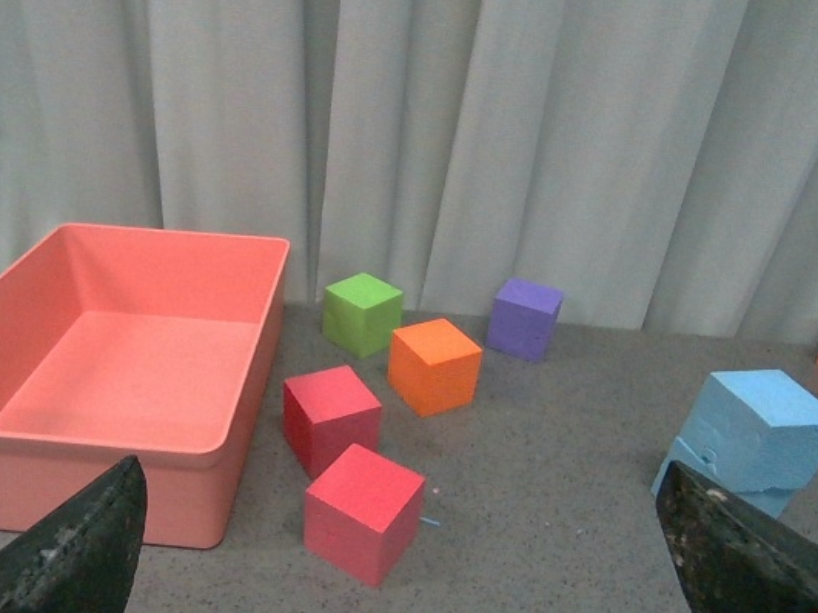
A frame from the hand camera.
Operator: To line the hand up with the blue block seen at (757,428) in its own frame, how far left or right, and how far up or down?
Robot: Right by 25.9 centimetres, down by 16.3 centimetres
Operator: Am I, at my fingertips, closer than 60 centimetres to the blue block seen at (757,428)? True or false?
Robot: True
